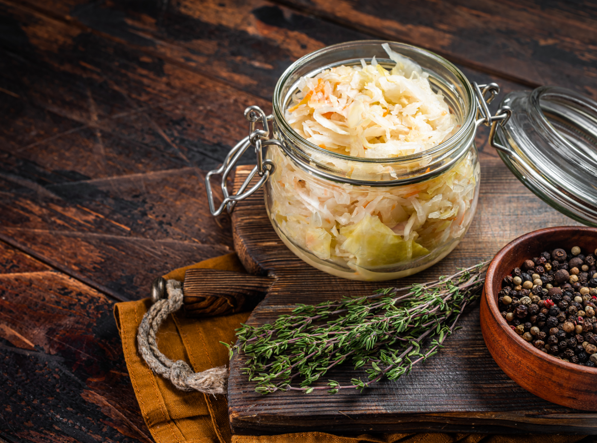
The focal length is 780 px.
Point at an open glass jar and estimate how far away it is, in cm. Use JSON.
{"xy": [366, 188], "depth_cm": 36.8}
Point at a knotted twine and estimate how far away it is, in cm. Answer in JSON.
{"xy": [163, 362], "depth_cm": 39.3}
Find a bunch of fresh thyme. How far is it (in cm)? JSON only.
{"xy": [357, 335], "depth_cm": 36.7}
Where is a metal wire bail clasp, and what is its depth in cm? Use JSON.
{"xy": [235, 155], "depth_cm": 42.5}
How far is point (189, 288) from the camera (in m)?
0.411
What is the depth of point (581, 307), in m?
0.365
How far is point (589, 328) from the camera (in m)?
0.356
